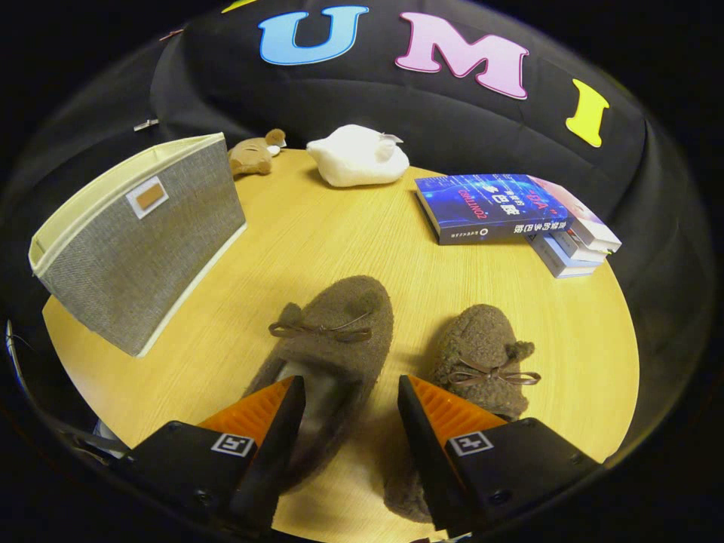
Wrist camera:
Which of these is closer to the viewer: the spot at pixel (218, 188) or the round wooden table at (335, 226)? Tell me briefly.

Going with the spot at pixel (218, 188).

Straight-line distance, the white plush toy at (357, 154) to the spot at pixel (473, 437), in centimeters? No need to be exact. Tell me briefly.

I get 45 cm.

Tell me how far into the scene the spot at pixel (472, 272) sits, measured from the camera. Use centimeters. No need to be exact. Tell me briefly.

Somewhere near 32 cm.

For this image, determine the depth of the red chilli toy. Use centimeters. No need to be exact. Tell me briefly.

I don't see the red chilli toy anywhere in the frame.

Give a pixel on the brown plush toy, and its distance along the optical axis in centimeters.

(256, 154), 47 cm

